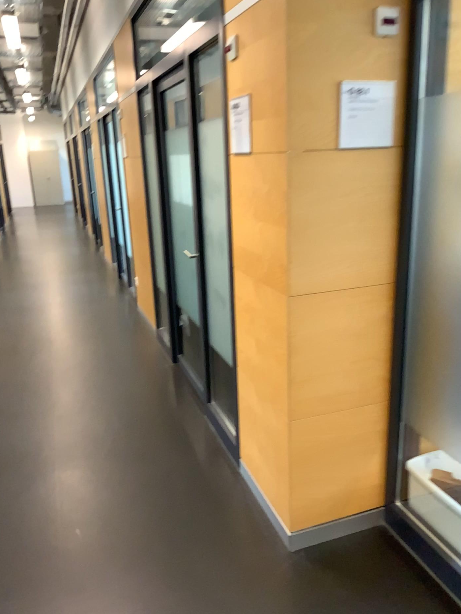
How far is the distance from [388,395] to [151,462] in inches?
52.5

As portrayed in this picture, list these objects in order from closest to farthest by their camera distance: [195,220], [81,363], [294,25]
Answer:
1. [294,25]
2. [195,220]
3. [81,363]

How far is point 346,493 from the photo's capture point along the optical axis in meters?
2.19

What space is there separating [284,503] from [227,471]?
515 millimetres

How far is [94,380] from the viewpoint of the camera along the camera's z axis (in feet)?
12.5

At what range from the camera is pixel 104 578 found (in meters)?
2.04

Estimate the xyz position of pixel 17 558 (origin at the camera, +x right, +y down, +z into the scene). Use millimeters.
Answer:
(-867, 1025, 2147)

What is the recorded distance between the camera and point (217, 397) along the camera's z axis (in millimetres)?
3245

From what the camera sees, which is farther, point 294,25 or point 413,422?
point 413,422

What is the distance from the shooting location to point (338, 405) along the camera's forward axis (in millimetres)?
2054

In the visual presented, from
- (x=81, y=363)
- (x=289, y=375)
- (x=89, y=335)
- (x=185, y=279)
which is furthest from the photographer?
(x=89, y=335)

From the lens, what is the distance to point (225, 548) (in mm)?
2168

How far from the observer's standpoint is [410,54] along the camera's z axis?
5.78ft

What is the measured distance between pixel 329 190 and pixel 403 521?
139 centimetres

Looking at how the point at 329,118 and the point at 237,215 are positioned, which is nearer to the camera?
the point at 329,118

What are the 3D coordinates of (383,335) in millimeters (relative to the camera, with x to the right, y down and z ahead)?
(591, 113, 2034)

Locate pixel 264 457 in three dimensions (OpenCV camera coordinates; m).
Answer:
(0.15, 0.67, 2.36)

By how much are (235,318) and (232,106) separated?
3.17ft

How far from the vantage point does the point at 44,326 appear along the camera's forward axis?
16.2 feet

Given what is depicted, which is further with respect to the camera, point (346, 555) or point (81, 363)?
point (81, 363)

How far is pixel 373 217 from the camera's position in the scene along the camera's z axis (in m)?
1.88

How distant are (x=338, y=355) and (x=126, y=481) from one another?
1315 mm

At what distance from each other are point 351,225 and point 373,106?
399 mm
